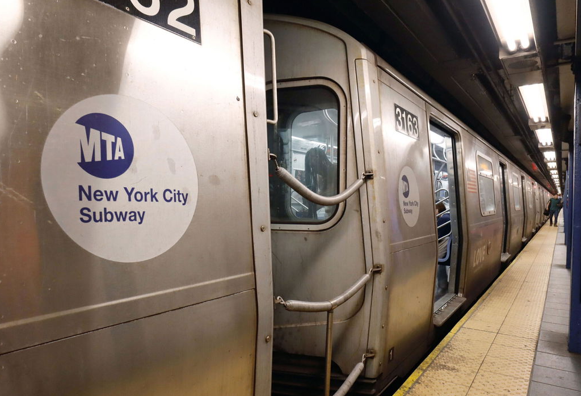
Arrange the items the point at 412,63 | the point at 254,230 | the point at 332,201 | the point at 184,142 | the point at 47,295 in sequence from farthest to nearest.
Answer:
1. the point at 412,63
2. the point at 332,201
3. the point at 254,230
4. the point at 184,142
5. the point at 47,295

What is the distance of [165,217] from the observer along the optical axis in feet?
3.96

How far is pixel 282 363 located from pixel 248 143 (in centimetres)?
175

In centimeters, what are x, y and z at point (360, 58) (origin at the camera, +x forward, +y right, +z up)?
(247, 46, 91)

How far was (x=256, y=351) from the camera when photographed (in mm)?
1517

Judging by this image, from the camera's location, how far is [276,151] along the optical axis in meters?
2.81

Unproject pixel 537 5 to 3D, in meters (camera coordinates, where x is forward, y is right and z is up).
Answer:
(2.76, 1.85, 1.44)

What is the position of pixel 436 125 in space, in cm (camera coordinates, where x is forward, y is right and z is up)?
(410, 160, 80)

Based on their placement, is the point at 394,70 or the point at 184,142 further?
the point at 394,70

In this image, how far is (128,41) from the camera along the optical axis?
115 centimetres

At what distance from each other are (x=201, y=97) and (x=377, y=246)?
154 cm

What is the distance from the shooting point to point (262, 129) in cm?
161

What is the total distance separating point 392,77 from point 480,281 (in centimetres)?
385

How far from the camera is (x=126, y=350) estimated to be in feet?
3.60

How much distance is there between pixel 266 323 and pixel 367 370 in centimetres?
126

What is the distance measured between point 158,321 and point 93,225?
0.36 m

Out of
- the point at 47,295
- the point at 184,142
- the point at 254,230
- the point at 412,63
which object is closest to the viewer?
the point at 47,295

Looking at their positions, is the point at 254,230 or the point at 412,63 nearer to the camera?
the point at 254,230

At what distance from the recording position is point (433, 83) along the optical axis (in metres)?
5.54

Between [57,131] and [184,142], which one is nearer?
[57,131]

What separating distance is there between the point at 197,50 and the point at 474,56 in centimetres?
377

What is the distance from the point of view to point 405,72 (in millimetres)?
5127

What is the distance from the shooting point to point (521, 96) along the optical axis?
5.49 m
